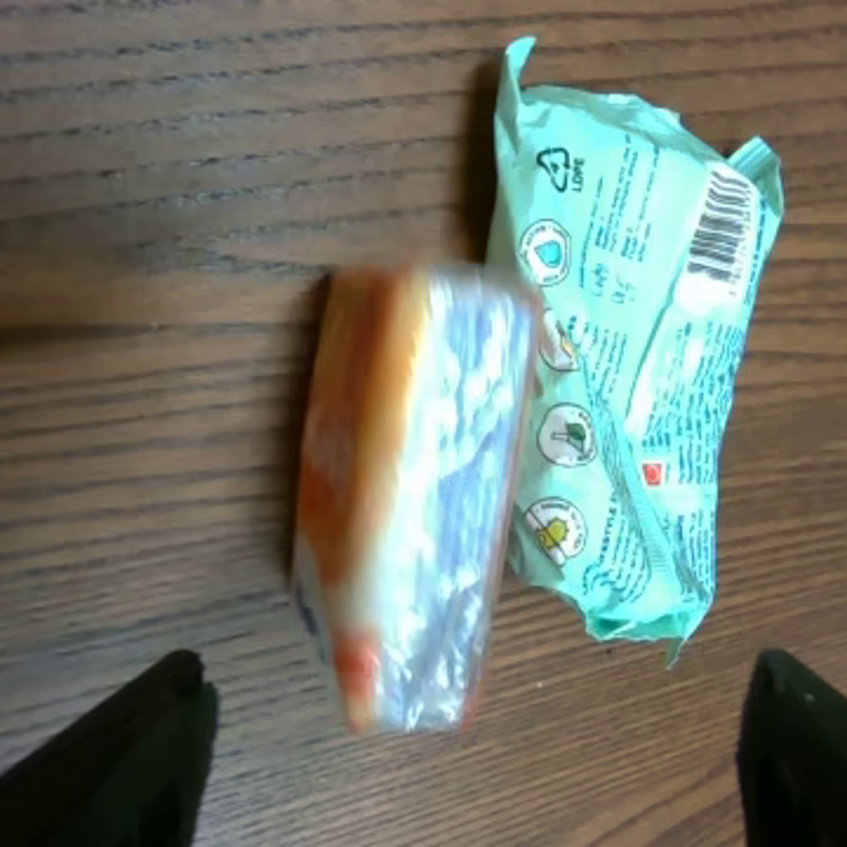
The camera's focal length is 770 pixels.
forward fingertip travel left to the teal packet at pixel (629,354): 8.4 cm.
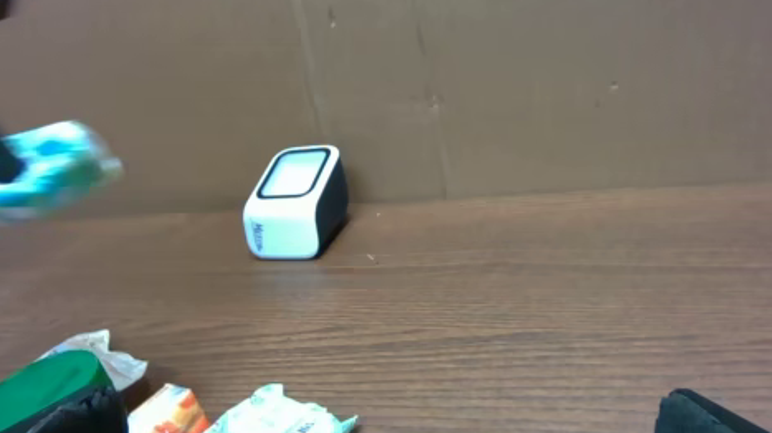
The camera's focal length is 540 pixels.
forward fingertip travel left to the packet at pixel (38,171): 21.7 cm.
